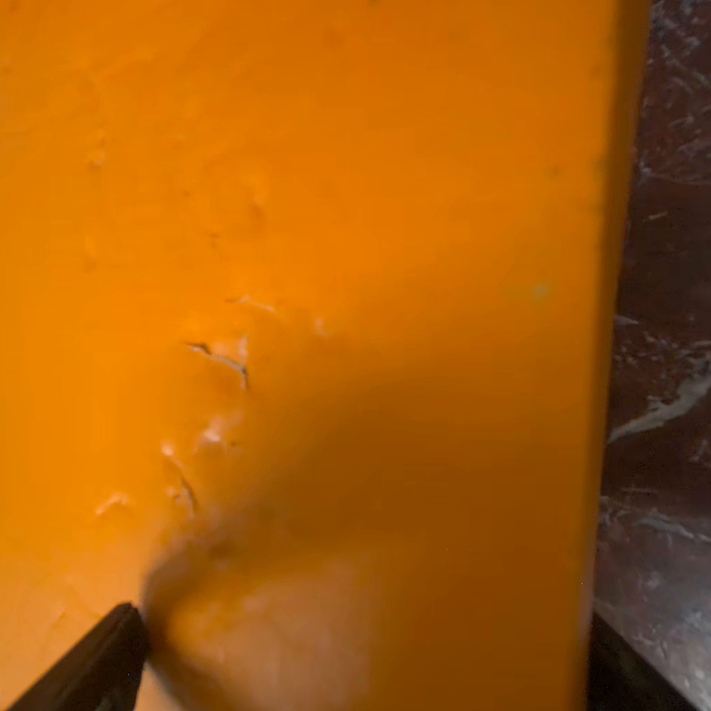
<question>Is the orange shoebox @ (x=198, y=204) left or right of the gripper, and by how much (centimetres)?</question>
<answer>left 2.9 cm</answer>
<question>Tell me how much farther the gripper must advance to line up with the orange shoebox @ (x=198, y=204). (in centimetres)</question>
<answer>roughly 2.8 cm</answer>
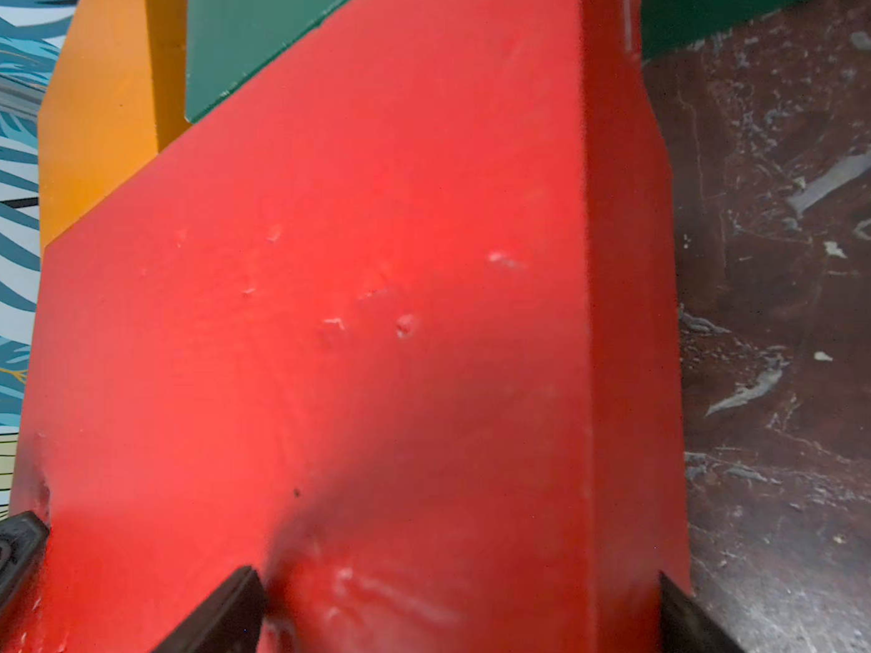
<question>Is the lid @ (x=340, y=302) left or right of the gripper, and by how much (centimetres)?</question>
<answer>left 2.2 cm</answer>
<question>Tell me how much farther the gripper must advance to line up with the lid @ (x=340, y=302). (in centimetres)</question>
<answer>roughly 2.0 cm</answer>
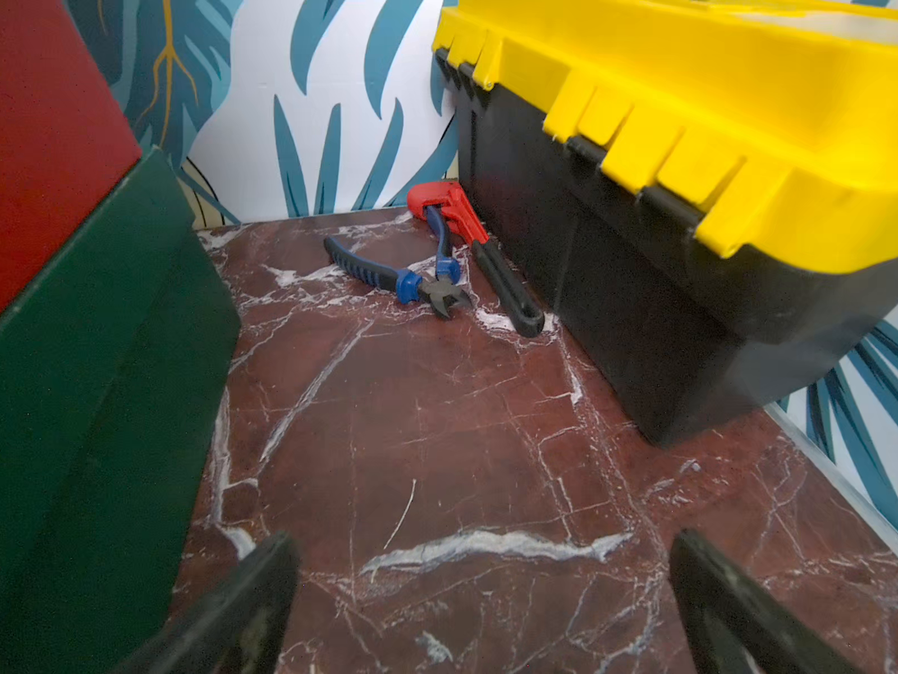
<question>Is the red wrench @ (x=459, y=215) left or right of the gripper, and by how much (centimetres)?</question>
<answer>left 2.5 cm</answer>
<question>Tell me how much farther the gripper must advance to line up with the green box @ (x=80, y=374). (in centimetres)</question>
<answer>roughly 5.0 cm</answer>
